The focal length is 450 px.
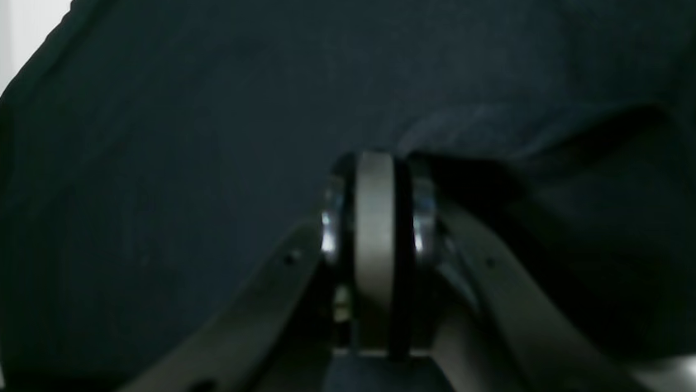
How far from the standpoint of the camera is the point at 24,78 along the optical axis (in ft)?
1.70

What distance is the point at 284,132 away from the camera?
271mm

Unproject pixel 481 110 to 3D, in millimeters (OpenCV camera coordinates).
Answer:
(54, -34, 181)

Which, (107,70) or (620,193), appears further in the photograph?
(107,70)

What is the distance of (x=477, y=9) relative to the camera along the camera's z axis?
20.4 centimetres

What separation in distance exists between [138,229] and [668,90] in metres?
0.34

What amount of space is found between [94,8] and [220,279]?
0.29 meters

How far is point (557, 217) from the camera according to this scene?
15.7 cm

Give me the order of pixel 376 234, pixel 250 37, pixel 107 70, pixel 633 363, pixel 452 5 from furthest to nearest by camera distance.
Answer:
pixel 107 70, pixel 250 37, pixel 452 5, pixel 633 363, pixel 376 234

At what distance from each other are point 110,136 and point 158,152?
7.5 cm

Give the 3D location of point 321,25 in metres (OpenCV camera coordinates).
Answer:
(-0.013, -0.094, 0.262)

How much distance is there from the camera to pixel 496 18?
0.641 ft

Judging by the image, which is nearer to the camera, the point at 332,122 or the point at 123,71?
the point at 332,122

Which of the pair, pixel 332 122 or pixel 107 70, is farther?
pixel 107 70

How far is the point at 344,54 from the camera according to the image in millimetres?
249

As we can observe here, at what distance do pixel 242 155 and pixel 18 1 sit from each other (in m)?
0.44

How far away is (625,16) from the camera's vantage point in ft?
0.51

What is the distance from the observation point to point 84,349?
395 millimetres

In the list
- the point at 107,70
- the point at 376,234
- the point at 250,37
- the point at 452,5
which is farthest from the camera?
the point at 107,70

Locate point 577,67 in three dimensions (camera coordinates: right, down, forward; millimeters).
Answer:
(85, -47, 163)

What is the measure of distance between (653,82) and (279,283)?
143 millimetres

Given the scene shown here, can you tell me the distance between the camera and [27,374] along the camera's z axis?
0.46 m

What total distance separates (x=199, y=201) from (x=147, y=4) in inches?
6.90
